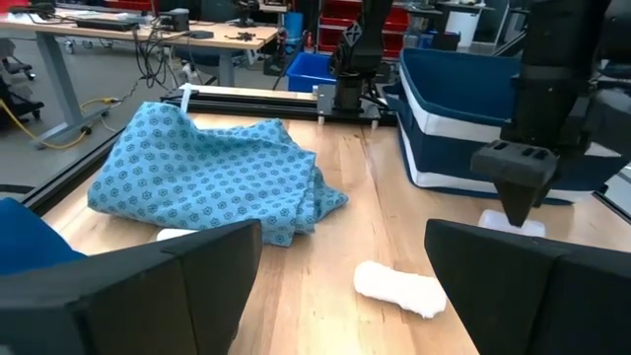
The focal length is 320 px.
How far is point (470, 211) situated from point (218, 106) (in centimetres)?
49.0

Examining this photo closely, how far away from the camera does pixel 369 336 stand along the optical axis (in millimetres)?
256

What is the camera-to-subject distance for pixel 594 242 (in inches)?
14.80

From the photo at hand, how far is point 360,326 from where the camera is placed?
26.3cm

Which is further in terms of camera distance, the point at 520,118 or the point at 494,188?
the point at 494,188

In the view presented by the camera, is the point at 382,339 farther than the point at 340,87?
No

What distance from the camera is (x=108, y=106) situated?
2.622 metres

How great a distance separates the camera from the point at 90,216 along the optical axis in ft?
1.165

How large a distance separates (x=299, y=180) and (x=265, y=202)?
54 millimetres

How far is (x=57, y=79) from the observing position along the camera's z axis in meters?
2.173

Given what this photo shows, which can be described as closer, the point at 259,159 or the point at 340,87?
the point at 259,159

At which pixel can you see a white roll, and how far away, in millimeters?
[400, 289], 273 millimeters

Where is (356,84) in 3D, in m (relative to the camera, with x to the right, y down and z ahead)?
(0.074, -0.185, 0.614)

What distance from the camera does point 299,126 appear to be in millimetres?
614

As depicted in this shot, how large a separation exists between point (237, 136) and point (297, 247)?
0.511ft

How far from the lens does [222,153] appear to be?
0.381 meters

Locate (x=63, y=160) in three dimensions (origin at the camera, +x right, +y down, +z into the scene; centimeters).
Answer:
(-157.7, -12.3, 195.5)

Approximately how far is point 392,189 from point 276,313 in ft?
0.806
